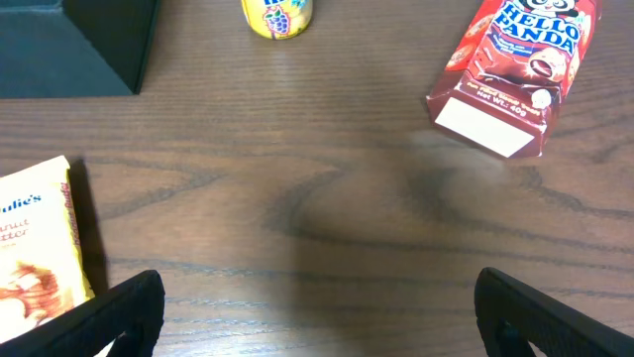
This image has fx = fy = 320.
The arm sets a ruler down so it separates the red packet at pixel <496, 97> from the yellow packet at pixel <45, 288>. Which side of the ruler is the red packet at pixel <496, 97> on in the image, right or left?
right
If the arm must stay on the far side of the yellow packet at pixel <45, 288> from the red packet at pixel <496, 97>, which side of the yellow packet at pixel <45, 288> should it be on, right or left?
left
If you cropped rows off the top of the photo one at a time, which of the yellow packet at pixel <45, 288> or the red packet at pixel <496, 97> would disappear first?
the red packet
